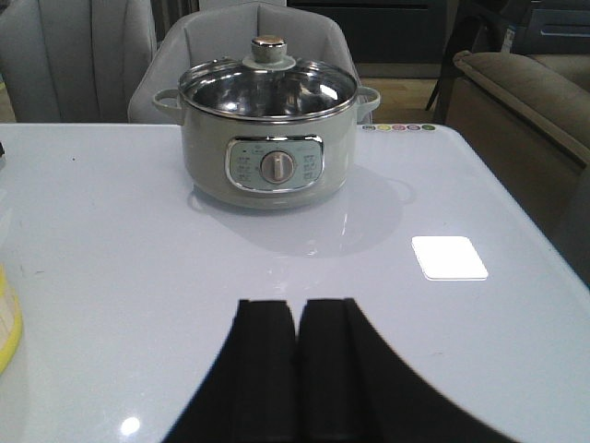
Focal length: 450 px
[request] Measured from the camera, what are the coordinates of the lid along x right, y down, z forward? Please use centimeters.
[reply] (-9.6, -15.0, 57.7)
